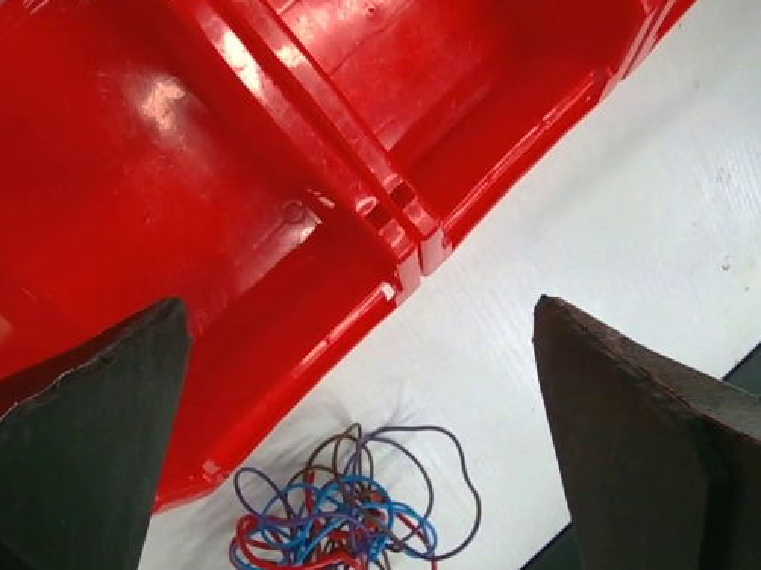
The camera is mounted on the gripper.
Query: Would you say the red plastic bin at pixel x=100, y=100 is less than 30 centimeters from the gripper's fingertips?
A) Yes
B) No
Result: A
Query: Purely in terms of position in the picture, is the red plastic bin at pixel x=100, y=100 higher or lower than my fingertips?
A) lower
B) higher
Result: B
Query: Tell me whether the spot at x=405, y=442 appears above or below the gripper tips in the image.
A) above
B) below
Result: B
